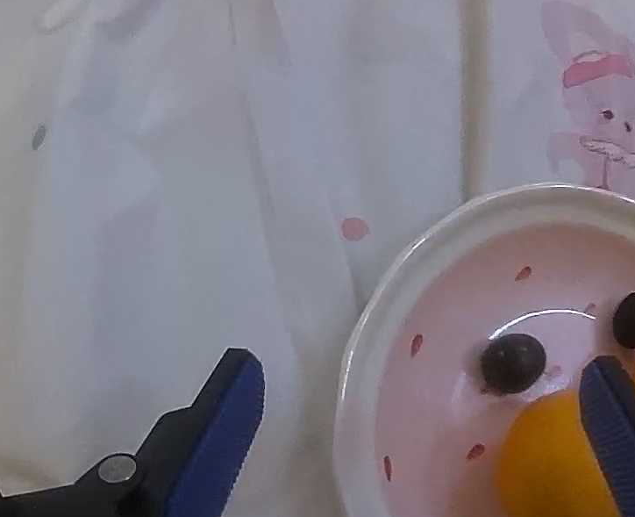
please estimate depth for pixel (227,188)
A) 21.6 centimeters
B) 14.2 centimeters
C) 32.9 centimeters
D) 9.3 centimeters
A

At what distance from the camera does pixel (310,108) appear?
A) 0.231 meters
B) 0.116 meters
A

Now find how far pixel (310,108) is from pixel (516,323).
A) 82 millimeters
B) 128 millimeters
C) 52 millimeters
B

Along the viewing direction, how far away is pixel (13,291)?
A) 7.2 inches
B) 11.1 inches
A

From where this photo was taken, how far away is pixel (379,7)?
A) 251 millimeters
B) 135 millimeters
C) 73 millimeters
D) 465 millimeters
A

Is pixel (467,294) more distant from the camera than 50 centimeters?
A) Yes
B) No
B

